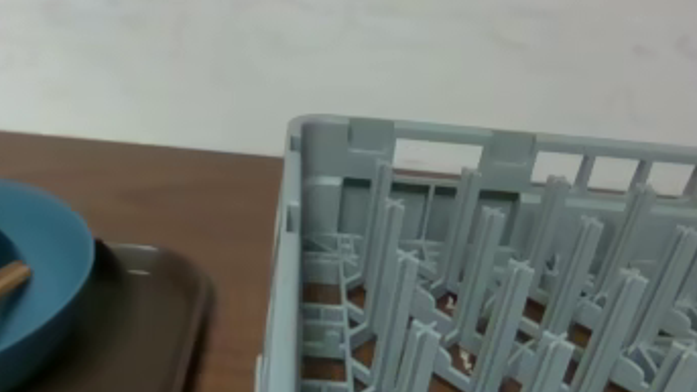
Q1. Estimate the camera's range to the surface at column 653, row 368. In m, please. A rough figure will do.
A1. 0.38 m.

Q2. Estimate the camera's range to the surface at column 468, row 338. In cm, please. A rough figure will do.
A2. 39 cm.

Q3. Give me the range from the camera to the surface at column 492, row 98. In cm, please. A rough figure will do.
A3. 61 cm.

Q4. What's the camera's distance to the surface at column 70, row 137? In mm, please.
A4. 611 mm.

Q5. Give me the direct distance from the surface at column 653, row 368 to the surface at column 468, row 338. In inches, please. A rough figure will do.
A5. 4 in.

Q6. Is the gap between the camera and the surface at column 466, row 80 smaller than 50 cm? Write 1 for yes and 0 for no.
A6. 0

